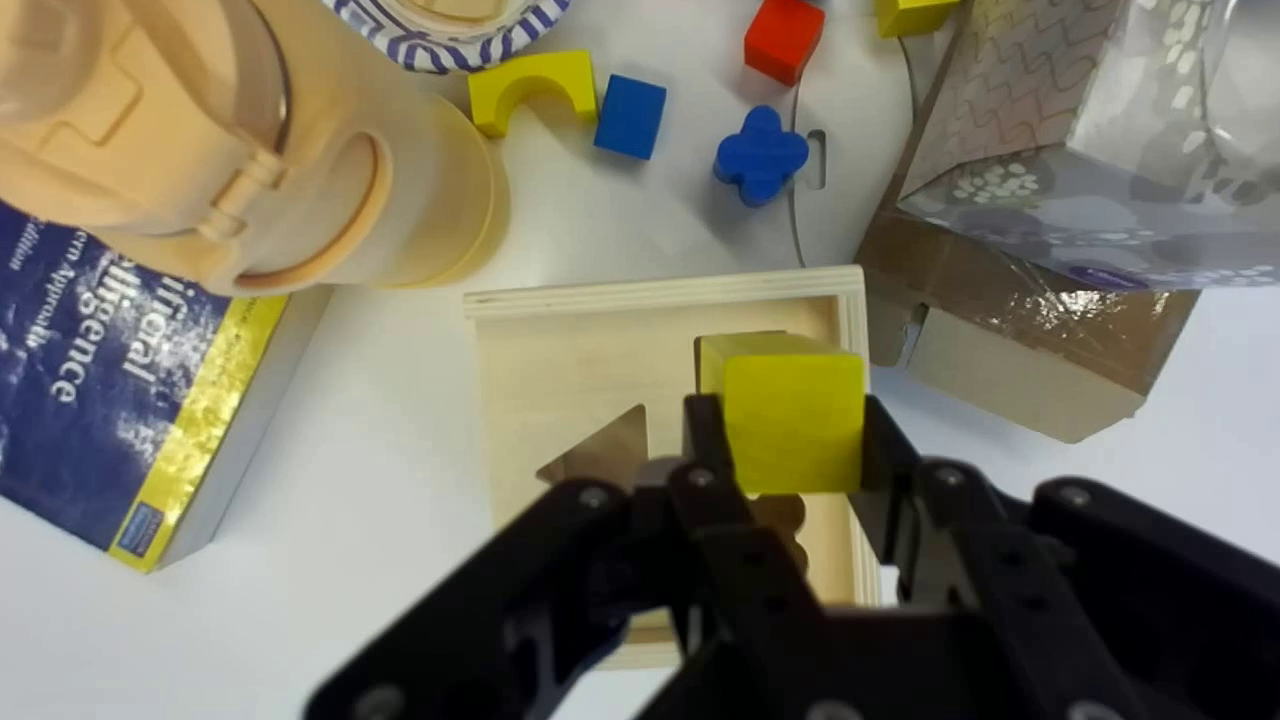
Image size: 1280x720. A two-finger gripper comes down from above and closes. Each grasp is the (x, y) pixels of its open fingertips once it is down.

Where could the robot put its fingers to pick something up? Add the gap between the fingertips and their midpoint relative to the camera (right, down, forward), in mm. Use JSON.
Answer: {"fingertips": [[714, 125], [793, 205]], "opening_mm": 57, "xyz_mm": [54, -101, 374]}

